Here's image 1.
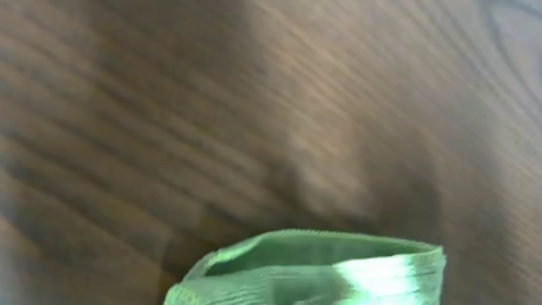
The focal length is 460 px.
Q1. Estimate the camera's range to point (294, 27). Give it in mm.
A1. 228

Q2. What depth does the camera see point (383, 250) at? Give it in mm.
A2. 234

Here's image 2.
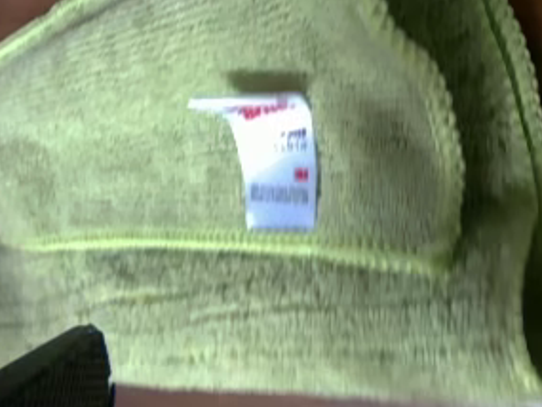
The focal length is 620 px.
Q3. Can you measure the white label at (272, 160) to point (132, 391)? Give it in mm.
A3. 132

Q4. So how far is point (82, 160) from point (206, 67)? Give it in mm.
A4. 71

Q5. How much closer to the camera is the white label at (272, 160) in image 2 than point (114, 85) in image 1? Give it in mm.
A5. 42

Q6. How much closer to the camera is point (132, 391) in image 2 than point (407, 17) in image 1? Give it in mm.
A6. 47

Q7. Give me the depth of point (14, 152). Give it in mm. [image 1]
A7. 153

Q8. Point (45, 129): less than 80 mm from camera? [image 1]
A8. no

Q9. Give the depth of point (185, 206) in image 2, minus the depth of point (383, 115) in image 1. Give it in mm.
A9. -100

